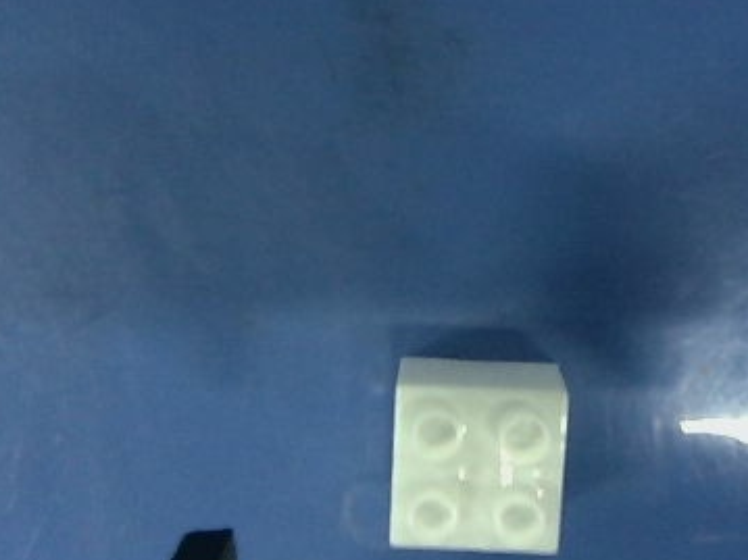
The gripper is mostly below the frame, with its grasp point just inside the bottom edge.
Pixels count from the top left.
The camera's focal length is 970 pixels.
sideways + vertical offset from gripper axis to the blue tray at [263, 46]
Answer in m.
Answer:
Left by 0.052 m / up by 0.083 m
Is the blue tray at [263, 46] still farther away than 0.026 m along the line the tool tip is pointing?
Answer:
Yes
